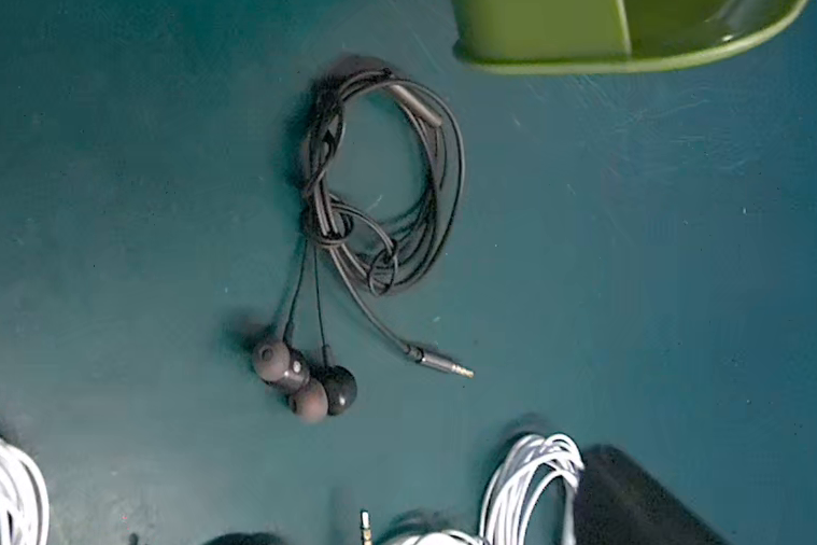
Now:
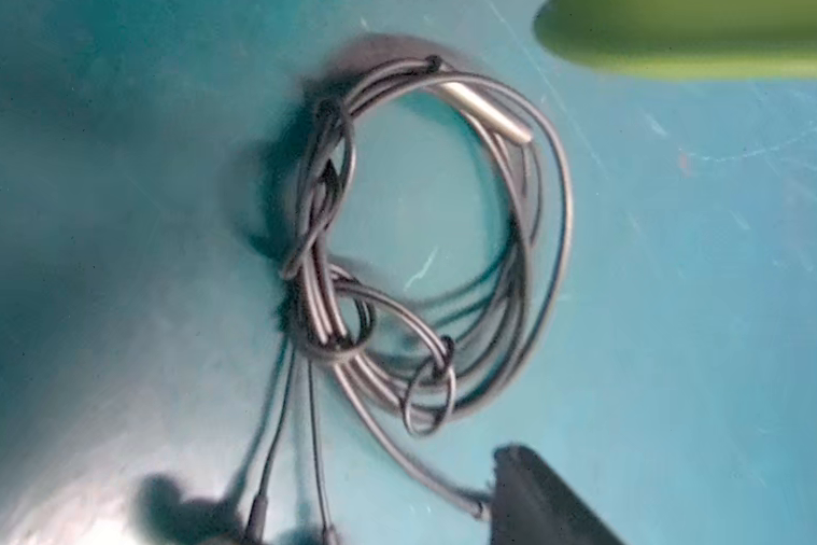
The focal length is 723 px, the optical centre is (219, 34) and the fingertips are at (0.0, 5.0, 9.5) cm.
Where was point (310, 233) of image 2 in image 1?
[319, 172]
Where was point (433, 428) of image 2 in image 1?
[384, 293]
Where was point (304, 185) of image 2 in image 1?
[314, 144]
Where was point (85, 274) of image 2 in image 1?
[195, 188]
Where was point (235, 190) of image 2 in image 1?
[274, 144]
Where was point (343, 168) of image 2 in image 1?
[337, 134]
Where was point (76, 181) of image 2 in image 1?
[191, 133]
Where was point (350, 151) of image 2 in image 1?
[341, 124]
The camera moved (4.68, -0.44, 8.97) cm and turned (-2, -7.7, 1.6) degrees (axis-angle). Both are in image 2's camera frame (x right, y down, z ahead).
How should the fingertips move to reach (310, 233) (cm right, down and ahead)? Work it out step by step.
Same point in image 1: (319, 172)
Lens distortion: small
Without the rotation = (319, 172) rotated by (2, 7.7, -1.6) degrees = (423, 145)
Disparity in x = 423 - 310 = 113 px
Pixels from centre = 423 - 219 = 204 px
Depth = (focal length × move right - pixels from centre × move ahead) / disparity = (723 × 4.68 - 204 × 8.97) / 113 = (3383.64 - 1829.88) / 113 = 1553.76 / 113 = 13.8 cm
Right of the camera ≈ 1.7 cm
Down from the camera ≈ 3.5 cm
Offset = (right, down, depth) - fingertips = (1.7, 3.5, 13.8) - (0.0, 5.0, 9.5) = (1.7, -1.5, 4.3) cm
Would the fingertips close on that exact spot? no
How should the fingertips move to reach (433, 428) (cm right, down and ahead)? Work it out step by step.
Same point in image 1: (384, 293)
Lens distortion: small
Without the rotation = (384, 293) rotated by (2, 7.7, -1.6) degrees = (495, 269)
Disparity in y = 269 - 428 = -159 px
Pixels from centre = 269 - 34 = 235 px
Depth = (focal length × move down - pixels from centre × move ahead) / disparity = (723 × (-0.44) - 235 × 8.97) / (-159) = (-318.12 - 2107.95) / (-159) = -2426.07 / (-159) = 15.3 cm
Right of the camera ≈ 4.5 cm
Down from the camera ≈ 7.8 cm
Offset = (right, down, depth) - fingertips = (4.5, 7.8, 15.3) - (0.0, 5.0, 9.5) = (4.5, 2.8, 5.8) cm
Would the fingertips close on that exact spot? no
